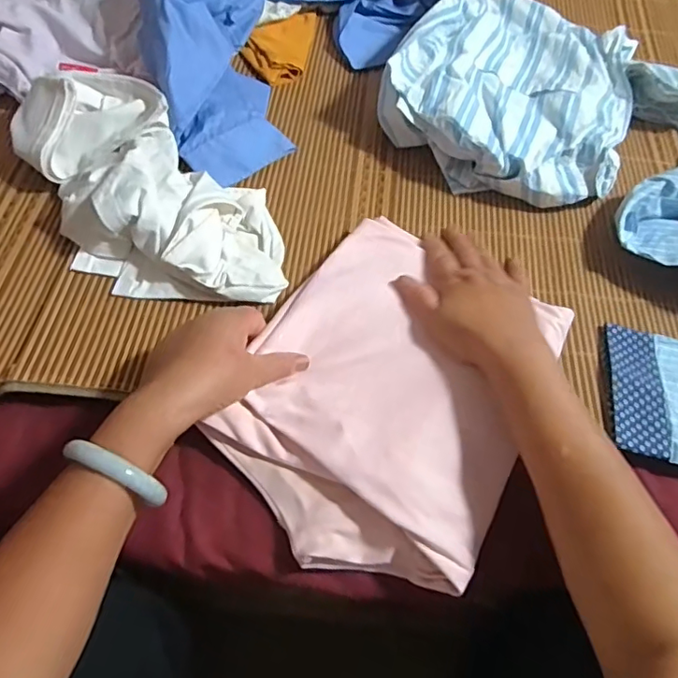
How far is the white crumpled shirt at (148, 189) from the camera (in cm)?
54.6
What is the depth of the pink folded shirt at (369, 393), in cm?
48.0
